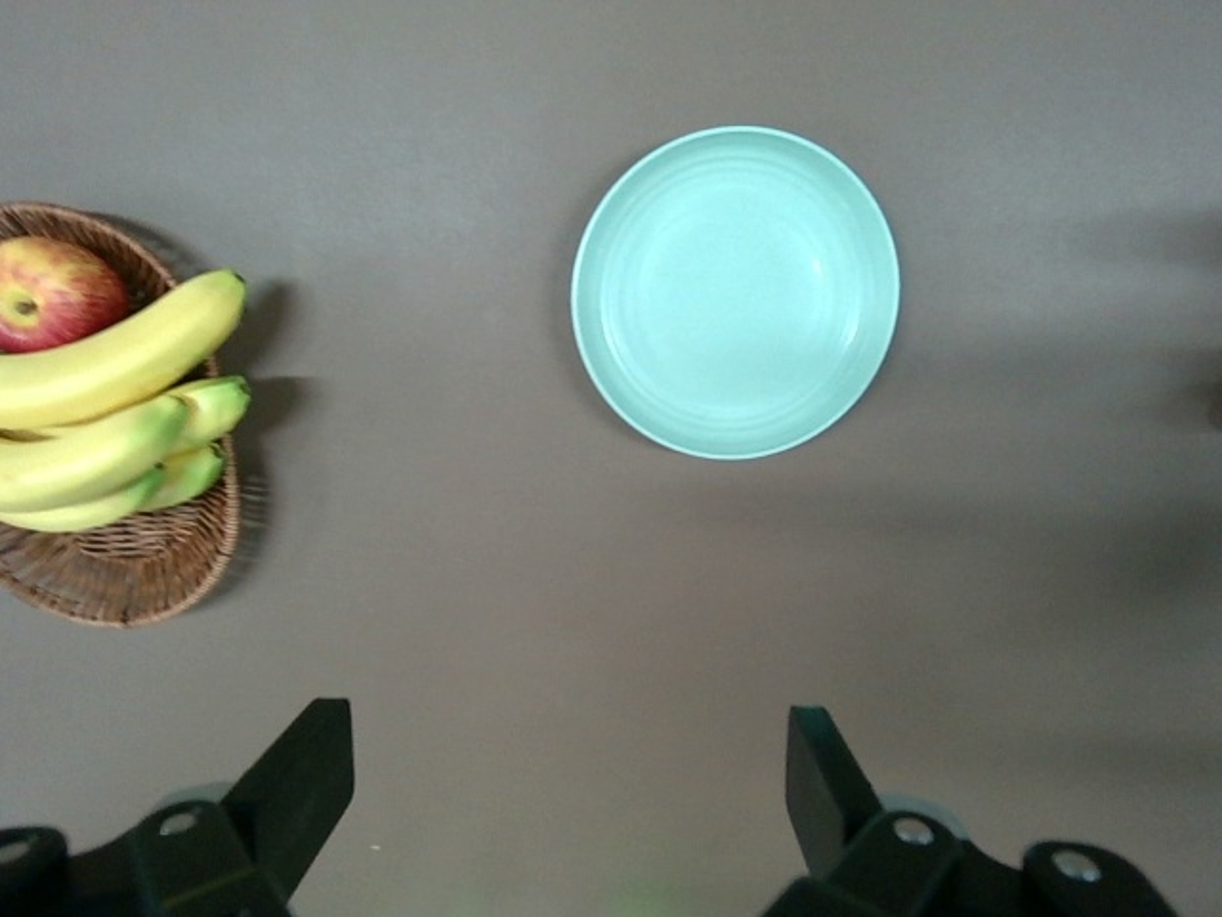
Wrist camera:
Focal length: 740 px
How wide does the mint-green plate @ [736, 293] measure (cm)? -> approximately 20.0 centimeters
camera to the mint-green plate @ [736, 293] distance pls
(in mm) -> approximately 467 millimeters
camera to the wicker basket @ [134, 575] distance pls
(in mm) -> approximately 522 millimeters
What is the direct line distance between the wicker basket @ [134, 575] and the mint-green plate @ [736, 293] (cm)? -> approximately 46.1 centimeters
